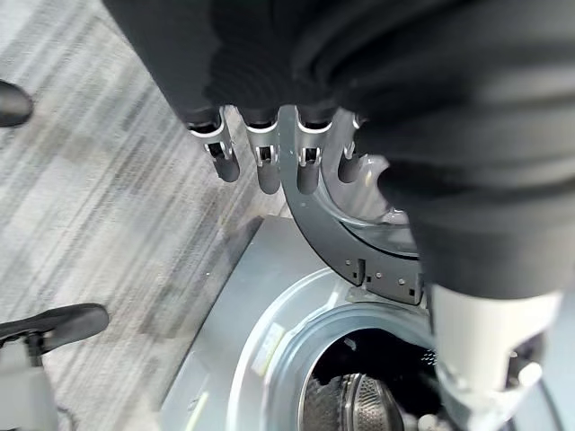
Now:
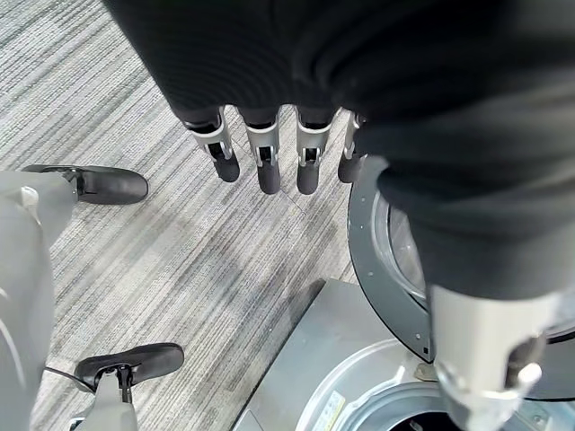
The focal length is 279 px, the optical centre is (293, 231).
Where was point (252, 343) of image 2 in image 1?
[188, 289]
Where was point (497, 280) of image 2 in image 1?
on the gripper
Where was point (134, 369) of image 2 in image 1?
[46, 334]
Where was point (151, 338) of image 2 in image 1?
[60, 297]
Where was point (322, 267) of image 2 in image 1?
[260, 203]
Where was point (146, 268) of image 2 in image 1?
[35, 218]
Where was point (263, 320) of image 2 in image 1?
[198, 264]
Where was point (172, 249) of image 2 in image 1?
[66, 193]
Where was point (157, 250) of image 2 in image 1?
[45, 195]
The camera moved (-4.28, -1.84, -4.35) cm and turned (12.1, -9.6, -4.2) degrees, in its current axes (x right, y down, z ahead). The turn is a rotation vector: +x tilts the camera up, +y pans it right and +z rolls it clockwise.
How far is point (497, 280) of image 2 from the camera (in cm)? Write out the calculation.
Match in image 1: it moves with the camera, so can't triangulate
Estimated depth ≈ 6.1 cm
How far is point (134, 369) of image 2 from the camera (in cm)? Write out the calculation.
Match in image 1: (46, 334)
Lens distortion: small
With the camera's turn undone = (46, 334) rotated by (-12.1, 9.6, 4.2) degrees = (93, 372)
Shift in x = 93 − 134 = -41 px
Pixels from centre = 93 − 293 = -200 px
Depth = (focal length × move right − pixels from centre × move ahead) ÷ shift = (279 × (-4.28) − (-200) × (-4.35)) ÷ (-41) = (-1194.12 − 870) ÷ (-41) = -2064.12 ÷ (-41) = 50.3 cm
